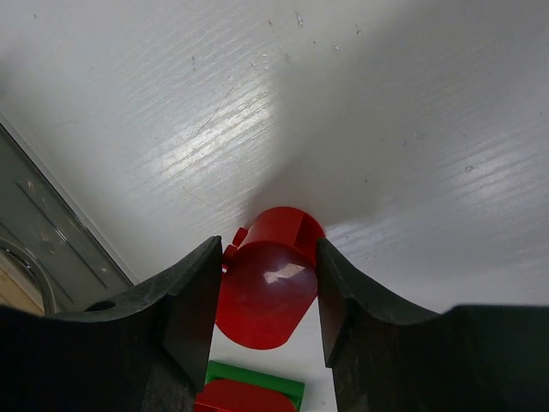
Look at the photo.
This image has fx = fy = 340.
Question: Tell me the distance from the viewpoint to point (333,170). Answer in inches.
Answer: 5.8 inches

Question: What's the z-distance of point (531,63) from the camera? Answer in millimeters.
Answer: 119 millimeters

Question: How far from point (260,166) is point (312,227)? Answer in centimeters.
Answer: 3.7 centimeters

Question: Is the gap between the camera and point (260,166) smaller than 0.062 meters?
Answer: No

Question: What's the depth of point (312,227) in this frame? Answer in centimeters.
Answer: 15.5 centimeters

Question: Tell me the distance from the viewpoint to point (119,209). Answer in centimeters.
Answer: 17.8 centimeters

